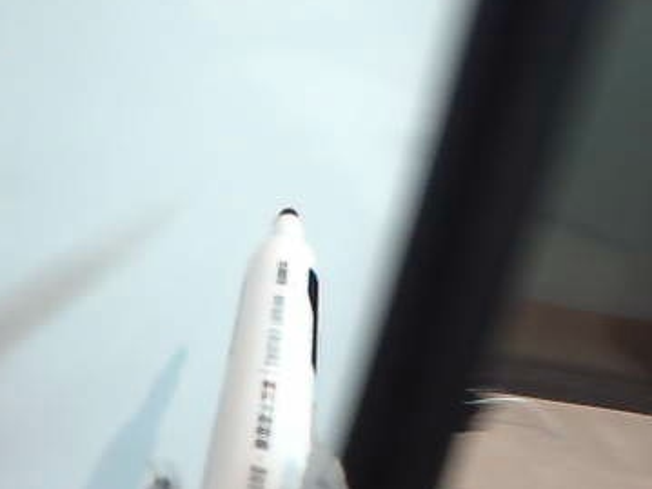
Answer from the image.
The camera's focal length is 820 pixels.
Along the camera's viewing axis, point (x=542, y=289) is 90 inches out.
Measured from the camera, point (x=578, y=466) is 84 inches away.
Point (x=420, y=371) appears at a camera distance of 10 inches.
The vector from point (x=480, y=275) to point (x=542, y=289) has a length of 83 inches.
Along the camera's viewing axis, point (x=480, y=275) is 10 inches out.
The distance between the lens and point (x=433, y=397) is 10 inches.
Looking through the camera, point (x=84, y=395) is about 10 inches away.
